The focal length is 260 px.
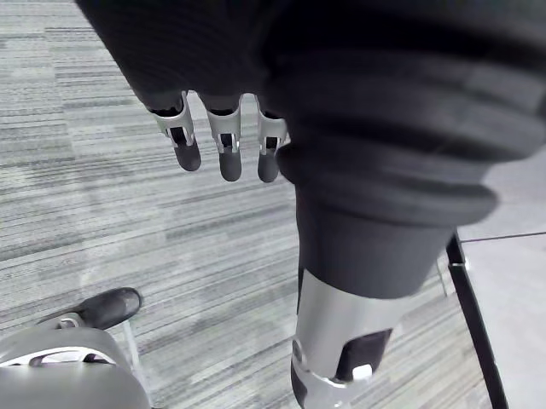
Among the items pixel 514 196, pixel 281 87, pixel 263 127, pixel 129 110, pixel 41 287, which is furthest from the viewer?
pixel 514 196

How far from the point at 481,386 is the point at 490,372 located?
6.2cm

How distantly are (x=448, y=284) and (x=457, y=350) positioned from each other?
0.231 meters

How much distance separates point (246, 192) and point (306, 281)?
597 mm

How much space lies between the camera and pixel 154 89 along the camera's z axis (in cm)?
8.3

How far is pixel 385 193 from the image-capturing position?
0.051 m

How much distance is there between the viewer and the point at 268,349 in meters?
0.616

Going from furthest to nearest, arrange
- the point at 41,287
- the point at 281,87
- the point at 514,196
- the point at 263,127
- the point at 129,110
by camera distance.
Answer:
the point at 514,196, the point at 129,110, the point at 41,287, the point at 263,127, the point at 281,87

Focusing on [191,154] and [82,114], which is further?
[82,114]

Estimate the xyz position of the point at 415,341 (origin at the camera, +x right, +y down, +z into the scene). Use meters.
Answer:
(0.427, 0.413, 0.816)

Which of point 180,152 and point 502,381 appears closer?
point 180,152

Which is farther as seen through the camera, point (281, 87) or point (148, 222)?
point (148, 222)

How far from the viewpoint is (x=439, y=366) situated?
85.1 cm

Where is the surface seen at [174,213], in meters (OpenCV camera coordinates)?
(-0.240, 0.005, 0.582)

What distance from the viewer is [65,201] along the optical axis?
1.670 feet

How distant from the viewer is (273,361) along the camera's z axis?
0.618m

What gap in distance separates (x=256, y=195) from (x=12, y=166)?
1.602 ft

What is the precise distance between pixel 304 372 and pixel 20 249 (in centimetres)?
62.9

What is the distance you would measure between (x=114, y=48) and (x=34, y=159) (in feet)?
2.039

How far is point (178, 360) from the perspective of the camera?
54.1cm

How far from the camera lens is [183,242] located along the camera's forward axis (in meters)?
0.580

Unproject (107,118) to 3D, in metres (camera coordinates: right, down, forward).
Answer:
(-0.380, -0.203, 0.564)

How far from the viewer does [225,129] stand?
0.507ft
